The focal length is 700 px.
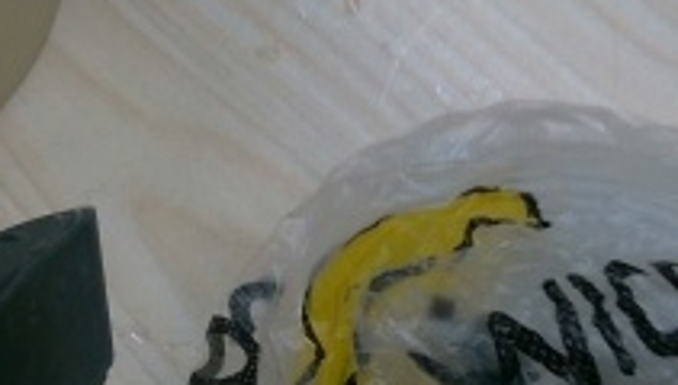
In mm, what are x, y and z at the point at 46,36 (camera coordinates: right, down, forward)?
(-70, -37, 171)

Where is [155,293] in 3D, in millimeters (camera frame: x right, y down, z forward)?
(-39, 22, 151)

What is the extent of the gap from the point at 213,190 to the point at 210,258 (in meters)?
0.016

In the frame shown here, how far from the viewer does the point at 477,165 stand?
154 millimetres

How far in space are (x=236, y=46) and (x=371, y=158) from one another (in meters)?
0.044

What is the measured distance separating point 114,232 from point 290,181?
0.040 metres

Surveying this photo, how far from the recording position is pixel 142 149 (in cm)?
16.2

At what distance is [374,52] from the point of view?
169 millimetres

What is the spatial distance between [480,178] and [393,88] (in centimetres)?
3.3

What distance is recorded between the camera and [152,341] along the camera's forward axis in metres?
0.148

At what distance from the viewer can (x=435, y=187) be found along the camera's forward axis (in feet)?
0.495

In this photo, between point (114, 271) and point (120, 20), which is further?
point (120, 20)

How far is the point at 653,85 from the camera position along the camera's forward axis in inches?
6.54

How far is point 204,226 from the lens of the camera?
156mm

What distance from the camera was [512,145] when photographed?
159 mm

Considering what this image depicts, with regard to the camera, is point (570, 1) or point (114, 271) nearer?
point (114, 271)

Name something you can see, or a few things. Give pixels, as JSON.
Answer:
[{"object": "clear plastic bag", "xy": [554, 341]}]
